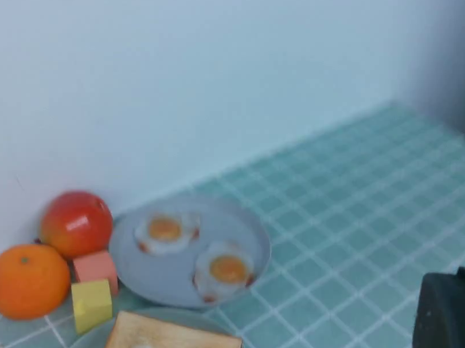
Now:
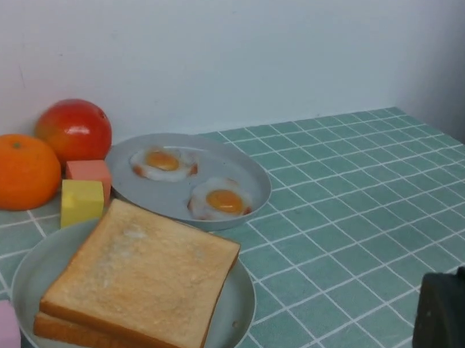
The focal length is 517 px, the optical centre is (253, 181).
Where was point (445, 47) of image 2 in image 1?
[439, 37]
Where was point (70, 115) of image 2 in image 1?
[69, 212]
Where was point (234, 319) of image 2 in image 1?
out of view
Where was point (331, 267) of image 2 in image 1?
[334, 330]
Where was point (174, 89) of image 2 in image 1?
[166, 153]
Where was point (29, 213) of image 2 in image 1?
[46, 318]
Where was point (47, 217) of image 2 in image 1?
[63, 320]
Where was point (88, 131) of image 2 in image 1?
[88, 224]
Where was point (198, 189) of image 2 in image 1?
[200, 259]
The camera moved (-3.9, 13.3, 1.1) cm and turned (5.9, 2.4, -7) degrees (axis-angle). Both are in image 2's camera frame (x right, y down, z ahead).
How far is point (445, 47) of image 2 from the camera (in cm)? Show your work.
In image 1: (439, 37)
Lens distortion: small
Corrected for the turn = (439, 37) rotated by (-5.9, -2.4, 7) degrees = (424, 116)
Disparity in y = 116 - 47 = 69 px
Pixels from centre = 116 - 181 = -65 px
Depth = (focal length * move down - pixels from centre * move ahead) / disparity = (517 * 13.3 - (-65) * 1.1) / 69 = (6876.1 - (-71.5)) / 69 = 6947.6 / 69 = 100.7 cm
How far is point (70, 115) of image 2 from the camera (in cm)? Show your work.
In image 1: (69, 212)
Lens distortion: small
Corrected for the turn = (69, 212) rotated by (-5.9, -2.4, 7) degrees = (37, 242)
Disparity in y = 242 - 115 = 127 px
Pixels from centre = 242 - 181 = 61 px
Depth = (focal length * move down - pixels from centre * move ahead) / disparity = (517 * 13.3 - 61 * 1.1) / 127 = (6876.1 - 67.1) / 127 = 6809 / 127 = 53.6 cm
